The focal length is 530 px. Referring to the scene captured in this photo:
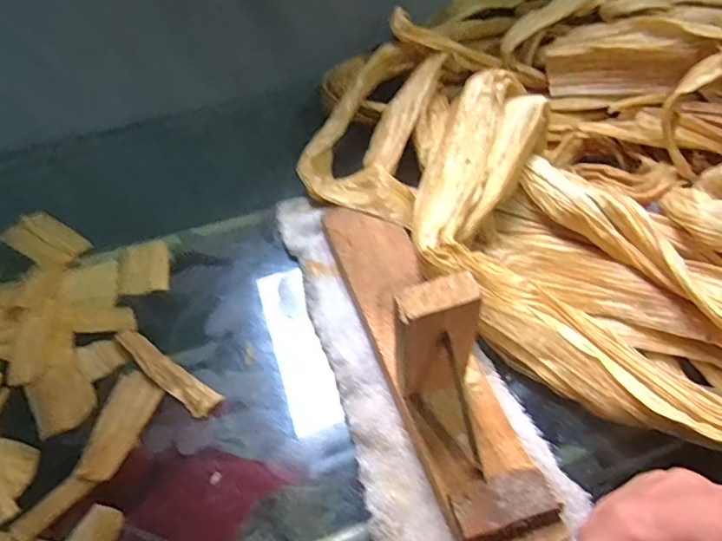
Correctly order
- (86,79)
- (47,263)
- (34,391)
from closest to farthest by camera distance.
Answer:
(34,391) → (47,263) → (86,79)

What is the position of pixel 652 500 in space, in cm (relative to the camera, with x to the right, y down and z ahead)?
(11.9, 9.4, 21.8)

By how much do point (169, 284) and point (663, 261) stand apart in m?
0.36

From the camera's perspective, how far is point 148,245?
442 mm

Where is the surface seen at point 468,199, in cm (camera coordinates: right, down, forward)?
(7.9, -5.2, 39.4)

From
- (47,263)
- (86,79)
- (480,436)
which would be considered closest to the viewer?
(480,436)

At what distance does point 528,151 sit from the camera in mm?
431

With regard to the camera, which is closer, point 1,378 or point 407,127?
point 1,378

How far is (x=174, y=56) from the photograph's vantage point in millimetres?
505

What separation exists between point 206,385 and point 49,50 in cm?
33.5

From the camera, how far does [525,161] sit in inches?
17.07

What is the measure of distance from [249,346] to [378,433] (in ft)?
0.38

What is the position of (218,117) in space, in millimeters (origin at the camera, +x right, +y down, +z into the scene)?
(-151, -162, 564)

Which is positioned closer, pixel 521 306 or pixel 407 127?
pixel 521 306

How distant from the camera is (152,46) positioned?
493mm

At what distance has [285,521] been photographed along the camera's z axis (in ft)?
1.69

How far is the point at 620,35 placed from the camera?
47.5 centimetres

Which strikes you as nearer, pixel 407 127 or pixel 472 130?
pixel 472 130

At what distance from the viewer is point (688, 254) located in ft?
1.25

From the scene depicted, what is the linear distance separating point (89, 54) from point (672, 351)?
538 millimetres

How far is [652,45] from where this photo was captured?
454mm

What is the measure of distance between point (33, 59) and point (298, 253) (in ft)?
0.98

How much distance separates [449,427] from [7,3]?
1.568ft
